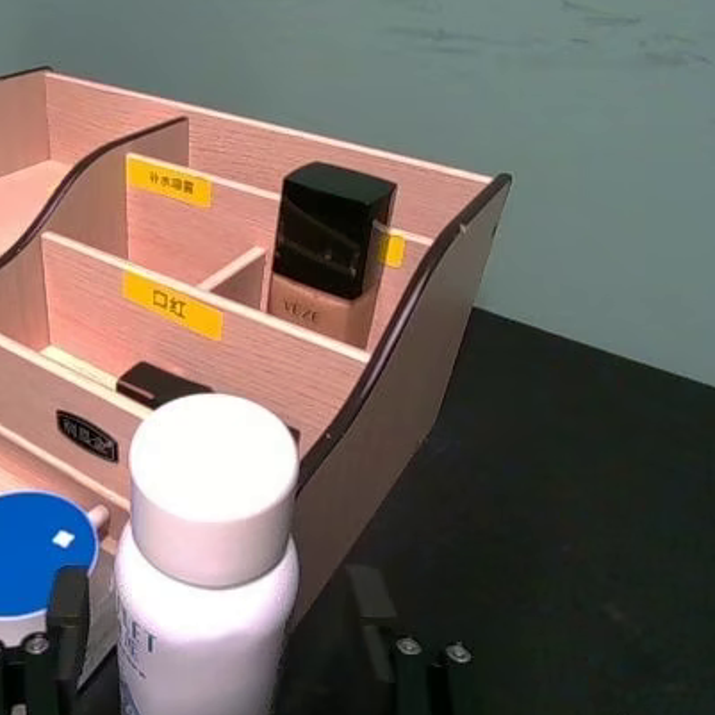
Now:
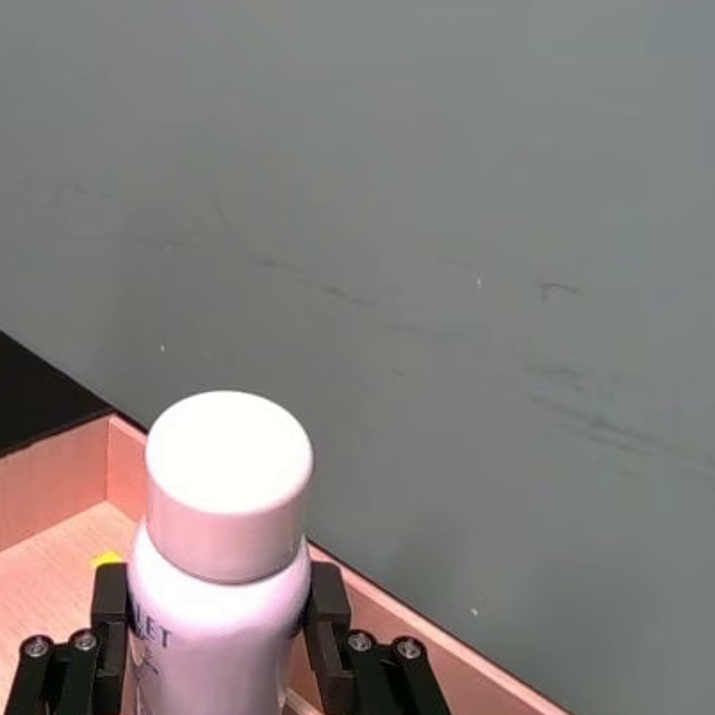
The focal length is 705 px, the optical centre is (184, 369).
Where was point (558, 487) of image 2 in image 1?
[416, 104]
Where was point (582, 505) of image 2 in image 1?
[434, 114]
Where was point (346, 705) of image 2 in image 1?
on the gripper
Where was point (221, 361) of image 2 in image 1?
[131, 79]
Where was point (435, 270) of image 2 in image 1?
out of view
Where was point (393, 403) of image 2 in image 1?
[282, 72]
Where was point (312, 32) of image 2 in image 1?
out of view
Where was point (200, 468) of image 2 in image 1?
moved
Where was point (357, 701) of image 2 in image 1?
on the gripper
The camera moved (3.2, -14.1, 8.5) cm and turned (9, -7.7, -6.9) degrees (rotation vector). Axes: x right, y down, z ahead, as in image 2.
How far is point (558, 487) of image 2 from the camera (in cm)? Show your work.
Match in image 1: (416, 104)
Lens distortion: small
Without the rotation = (416, 104) rotated by (-9, 7.7, 6.9) degrees = (538, 248)
Parallax in y = 248 − 487 = -239 px
Pixels from centre = 248 − 369 = -121 px
Depth = (focal length × move down − pixels from centre × move ahead) / parallax = (705 × (-14.1) − (-121) × 8.5) / (-239) = (-9940.5 − (-1028.5)) / (-239) = -8912 / (-239) = 37.3 cm
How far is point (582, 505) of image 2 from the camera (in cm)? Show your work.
Match in image 1: (434, 114)
Lens distortion: small
Without the rotation = (434, 114) rotated by (-9, 7.7, 6.9) degrees = (557, 260)
Parallax in y = 260 − 505 = -245 px
Pixels from centre = 260 − 369 = -109 px
Depth = (focal length × move down − pixels from centre × move ahead) / parallax = (705 × (-14.1) − (-109) × 8.5) / (-245) = (-9940.5 − (-926.5)) / (-245) = -9014 / (-245) = 36.8 cm
